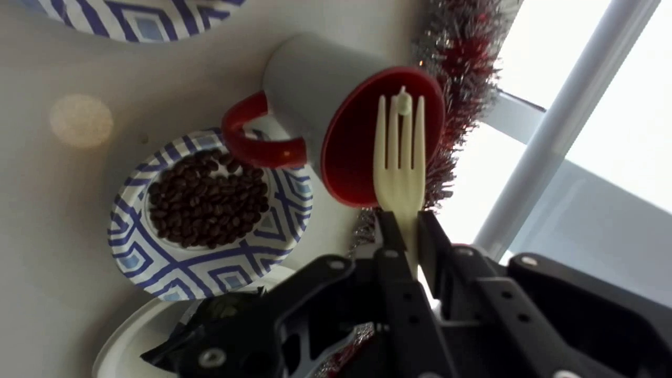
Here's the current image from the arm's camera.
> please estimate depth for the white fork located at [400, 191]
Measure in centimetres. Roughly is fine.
17 centimetres
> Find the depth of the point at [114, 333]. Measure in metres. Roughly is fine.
0.32 metres
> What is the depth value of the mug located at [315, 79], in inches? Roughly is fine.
9 inches
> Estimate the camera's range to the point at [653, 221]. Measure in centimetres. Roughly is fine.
37 centimetres
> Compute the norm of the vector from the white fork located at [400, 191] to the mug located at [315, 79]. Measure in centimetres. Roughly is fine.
9 centimetres
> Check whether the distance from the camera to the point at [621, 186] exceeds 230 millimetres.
yes
